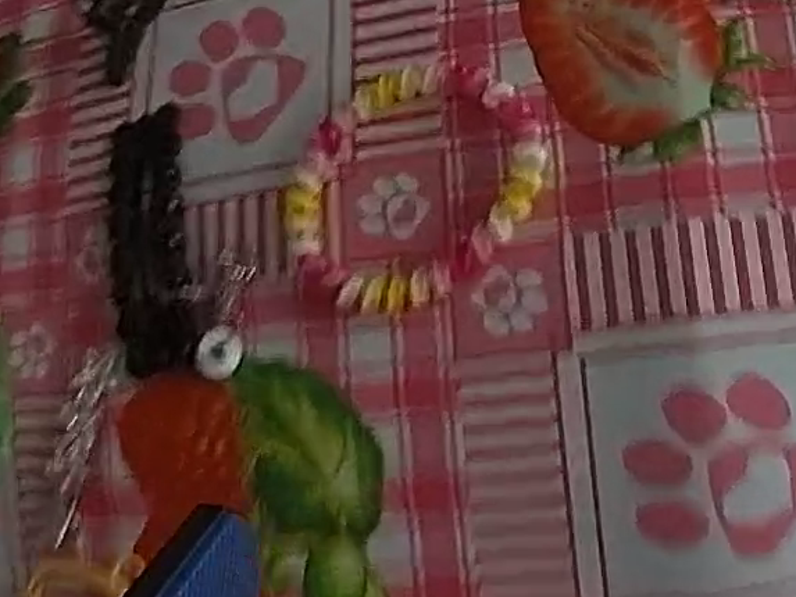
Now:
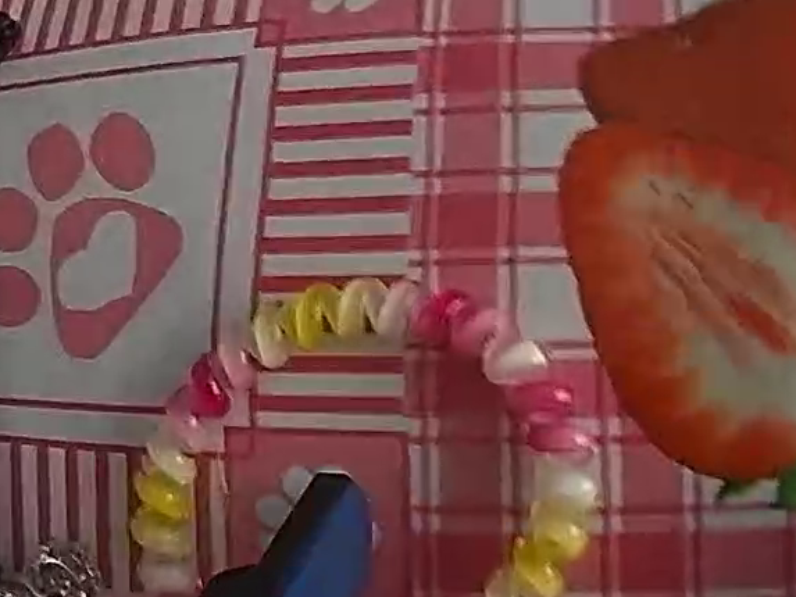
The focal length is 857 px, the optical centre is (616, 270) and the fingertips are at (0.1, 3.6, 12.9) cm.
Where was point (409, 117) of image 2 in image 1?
out of view
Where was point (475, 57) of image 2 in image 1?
out of view
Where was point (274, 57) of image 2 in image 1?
out of view
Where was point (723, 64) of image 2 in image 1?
out of view
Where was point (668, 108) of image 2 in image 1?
out of view
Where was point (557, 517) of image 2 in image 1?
[526, 171]
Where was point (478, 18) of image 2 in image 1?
out of view
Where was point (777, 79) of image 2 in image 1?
out of view
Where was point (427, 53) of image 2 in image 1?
out of view
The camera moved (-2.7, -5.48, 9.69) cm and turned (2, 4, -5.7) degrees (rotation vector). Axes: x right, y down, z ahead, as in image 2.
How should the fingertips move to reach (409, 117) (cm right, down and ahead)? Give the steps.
In image 1: out of view, so can't triangulate
Estimated depth: about 13.5 cm
Right of the camera: about -3.4 cm
Down from the camera: about -2.5 cm
From the fingertips = (right, down, depth) - fingertips = (-3.4, -2.5, 13.5) - (0.1, 3.6, 12.9) = (-3.5, -6.1, 0.6) cm
Between the fingers? no
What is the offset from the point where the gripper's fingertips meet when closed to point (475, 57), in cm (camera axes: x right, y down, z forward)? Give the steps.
In image 1: out of view, so can't triangulate
Estimated depth: about 13.7 cm
Right of the camera = (x - centre x) * depth / focal length = (475 - 616) * 13.7 / 857 = -2.3 cm
Down from the camera = (y - centre y) * depth / focal length = (57 - 270) * 13.7 / 857 = -3.4 cm
From the fingertips = (right, down, depth) - fingertips = (-2.3, -3.4, 13.7) - (0.1, 3.6, 12.9) = (-2.4, -7.0, 0.8) cm
Between the fingers? no
